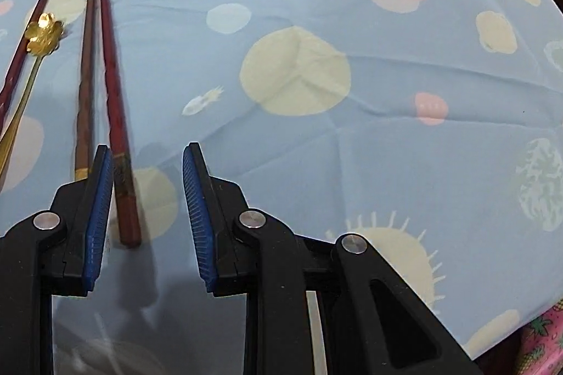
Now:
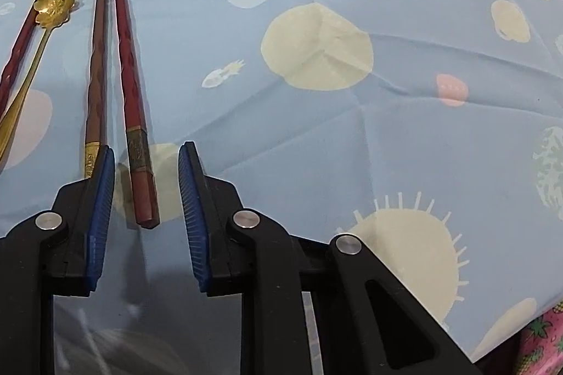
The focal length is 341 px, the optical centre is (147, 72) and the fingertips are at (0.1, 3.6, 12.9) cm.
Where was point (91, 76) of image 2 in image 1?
[80, 104]
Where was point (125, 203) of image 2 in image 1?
[112, 221]
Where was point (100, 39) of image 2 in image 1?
[87, 68]
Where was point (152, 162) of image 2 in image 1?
[136, 186]
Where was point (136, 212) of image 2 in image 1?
[121, 233]
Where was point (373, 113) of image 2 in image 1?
[349, 136]
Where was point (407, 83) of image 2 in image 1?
[385, 103]
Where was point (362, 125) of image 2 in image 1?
[337, 148]
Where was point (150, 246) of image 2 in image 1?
[133, 264]
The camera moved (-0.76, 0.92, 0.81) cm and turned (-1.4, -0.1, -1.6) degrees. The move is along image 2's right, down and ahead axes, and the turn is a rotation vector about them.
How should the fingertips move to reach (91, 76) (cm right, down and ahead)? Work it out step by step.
In image 1: (80, 104)
Lens distortion: small
Corrected for the turn = (80, 104) rotated by (1.4, 0.1, 1.6) degrees = (80, 94)
Disparity in y = 94 − 76 = 18 px
Pixels from centre = 94 − 72 = 22 px
Depth = (focal length × move down − pixels from centre × move ahead) ÷ disparity = (341 × 0.92 − 22 × 0.81) ÷ 18 = (313.72 − 17.82) ÷ 18 = 295.9 ÷ 18 = 16.4 cm
Right of the camera = (x − centre x) × depth ÷ focal length = (91 − 147) × 16.4 ÷ 341 = -2.7 cm
Down from the camera = (y − centre y) × depth ÷ focal length = (76 − 72) × 16.4 ÷ 341 = 0.2 cm
Offset = (right, down, depth) − fingertips = (-2.7, 0.2, 16.4) − (0.1, 3.6, 12.9) = (-2.8, -3.4, 3.5) cm
Is that point where the fingertips would close? no
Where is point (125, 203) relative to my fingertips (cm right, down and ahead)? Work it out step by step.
In image 1: (112, 221)
Lens distortion: too large to triangulate
Depth ≈ 12.2 cm
Right of the camera ≈ -0.8 cm
Down from the camera ≈ 4.9 cm
Offset = (right, down, depth) − fingertips = (-0.8, 4.9, 12.2) − (0.1, 3.6, 12.9) = (-0.9, 1.3, -0.7) cm
Is that point where the fingertips would close? maybe
